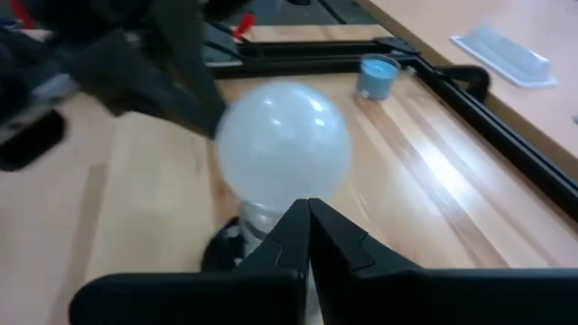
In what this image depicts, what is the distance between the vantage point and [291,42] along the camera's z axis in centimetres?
46.5

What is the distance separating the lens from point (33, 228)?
22.7 centimetres

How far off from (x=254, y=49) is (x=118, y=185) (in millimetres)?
258

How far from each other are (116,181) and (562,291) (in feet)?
0.981

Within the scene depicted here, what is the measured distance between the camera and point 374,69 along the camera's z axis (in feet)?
1.279

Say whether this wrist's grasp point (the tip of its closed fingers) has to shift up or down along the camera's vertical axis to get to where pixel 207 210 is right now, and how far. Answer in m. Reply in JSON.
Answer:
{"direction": "down", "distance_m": 0.025}

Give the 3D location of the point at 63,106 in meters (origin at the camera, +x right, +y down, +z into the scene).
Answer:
(-0.256, -0.061, 0.334)

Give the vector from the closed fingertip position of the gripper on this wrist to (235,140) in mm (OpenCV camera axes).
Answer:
(-34, -27, 22)

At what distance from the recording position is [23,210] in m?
0.238

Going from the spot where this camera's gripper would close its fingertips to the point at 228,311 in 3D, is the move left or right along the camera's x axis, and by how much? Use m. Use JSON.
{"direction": "left", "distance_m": 0.018}

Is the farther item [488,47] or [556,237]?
[488,47]

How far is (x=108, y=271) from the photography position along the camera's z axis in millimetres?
210

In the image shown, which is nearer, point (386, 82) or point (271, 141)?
point (271, 141)

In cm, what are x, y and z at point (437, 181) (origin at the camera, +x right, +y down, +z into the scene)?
(15.5, 2.1, 30.2)

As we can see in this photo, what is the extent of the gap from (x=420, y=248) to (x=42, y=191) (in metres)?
0.326

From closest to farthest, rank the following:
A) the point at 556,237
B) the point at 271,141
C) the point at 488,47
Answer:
the point at 271,141 < the point at 556,237 < the point at 488,47

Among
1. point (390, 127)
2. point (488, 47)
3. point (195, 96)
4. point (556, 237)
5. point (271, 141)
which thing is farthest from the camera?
point (488, 47)

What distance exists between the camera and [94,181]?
0.265 metres

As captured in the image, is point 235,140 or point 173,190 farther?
point 173,190

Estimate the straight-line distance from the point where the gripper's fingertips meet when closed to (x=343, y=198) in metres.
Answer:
0.173

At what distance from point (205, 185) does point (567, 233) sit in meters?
0.337

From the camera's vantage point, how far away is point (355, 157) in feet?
1.038

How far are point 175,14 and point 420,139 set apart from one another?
0.987ft

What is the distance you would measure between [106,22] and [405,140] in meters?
0.310

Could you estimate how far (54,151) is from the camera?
28.6 cm

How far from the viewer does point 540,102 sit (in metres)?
0.420

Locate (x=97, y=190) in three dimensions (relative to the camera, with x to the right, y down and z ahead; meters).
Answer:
(-0.167, 0.026, 0.258)
